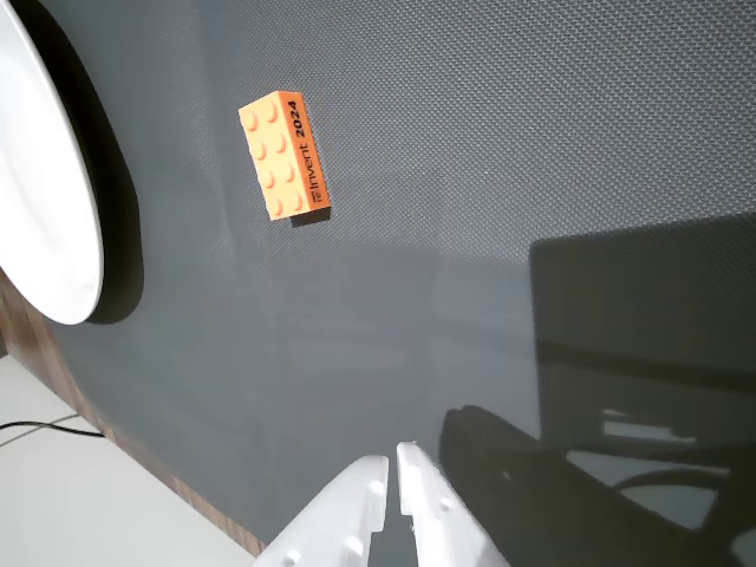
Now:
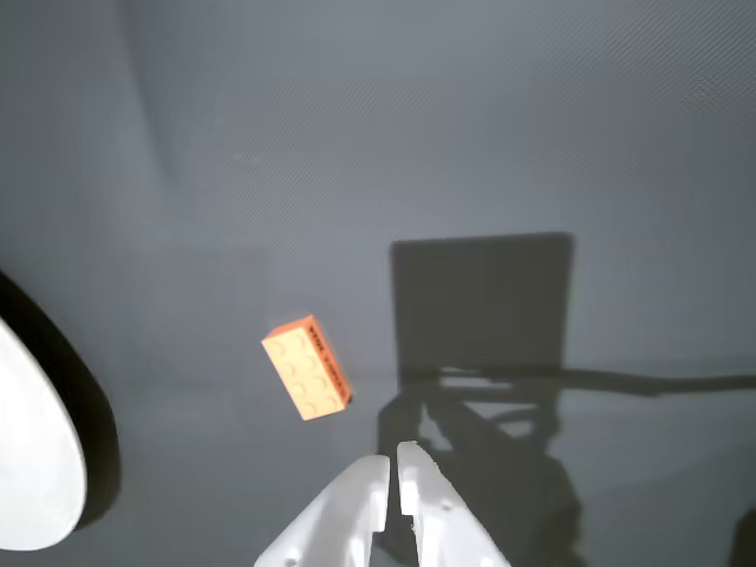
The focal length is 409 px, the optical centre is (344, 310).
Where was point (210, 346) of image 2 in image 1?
[201, 134]
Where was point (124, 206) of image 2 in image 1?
out of view
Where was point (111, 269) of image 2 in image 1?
[129, 38]
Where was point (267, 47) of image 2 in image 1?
out of view
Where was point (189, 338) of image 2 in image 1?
[184, 122]
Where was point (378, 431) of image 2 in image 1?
[345, 258]
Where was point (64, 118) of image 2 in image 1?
out of view
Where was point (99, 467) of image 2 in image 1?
[128, 267]
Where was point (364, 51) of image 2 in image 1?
out of view
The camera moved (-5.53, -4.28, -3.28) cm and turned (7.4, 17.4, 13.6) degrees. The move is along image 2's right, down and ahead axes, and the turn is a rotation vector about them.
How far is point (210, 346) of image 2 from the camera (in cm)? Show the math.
Match in image 1: (201, 134)
Lens distortion: small
Without the rotation = (201, 134) rotated by (-7.4, -17.4, -13.6) degrees = (12, 226)
Shift in x = 12 - 210 = -198 px
Pixels from centre = 12 - 344 = -332 px
Depth = (focal length * move right - pixels from centre * move ahead) / shift = (409 * (-5.53) - (-332) * (-3.28)) / (-198) = (-2261.77 - 1088.96) / (-198) = -3350.73 / (-198) = 16.9 cm
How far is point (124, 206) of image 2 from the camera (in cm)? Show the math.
Match in image 1: out of view, so can't triangulate
Depth ~ 15.7 cm
